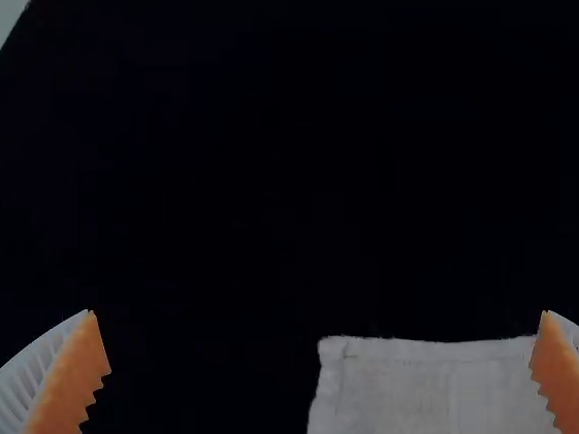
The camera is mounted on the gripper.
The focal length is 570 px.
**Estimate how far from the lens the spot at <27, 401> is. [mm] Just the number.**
92

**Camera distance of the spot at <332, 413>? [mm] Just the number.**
230

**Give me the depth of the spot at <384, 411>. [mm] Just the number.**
228

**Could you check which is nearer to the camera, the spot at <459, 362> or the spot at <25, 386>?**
spot at <25, 386>

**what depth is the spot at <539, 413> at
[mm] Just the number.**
216

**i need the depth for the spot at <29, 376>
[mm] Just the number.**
97

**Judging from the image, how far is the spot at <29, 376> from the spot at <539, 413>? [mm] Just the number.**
207

